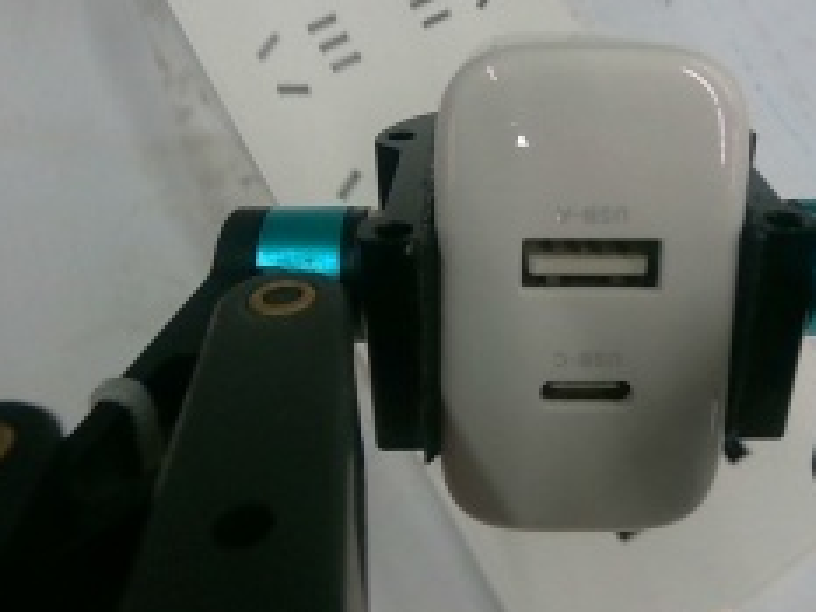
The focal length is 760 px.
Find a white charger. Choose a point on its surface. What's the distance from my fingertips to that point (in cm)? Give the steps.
Where the fingertips would meet: pixel (555, 274), depth ≈ 11.2 cm
White charger: pixel (593, 131), depth ≈ 8.6 cm
Ahead = object depth - fingertip depth = 8.6 - 11.2 = -2.6 cm
Right of the fingertips ≈ 0.2 cm
Down from the fingertips ≈ -1.8 cm
Straight-line distance = √(ahead² + right² + down²) = √((-2.6)² + 0.2² + (-1.8)²) = 3.2 cm
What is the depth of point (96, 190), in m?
0.199
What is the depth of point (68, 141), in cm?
20.3
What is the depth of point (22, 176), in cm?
19.9
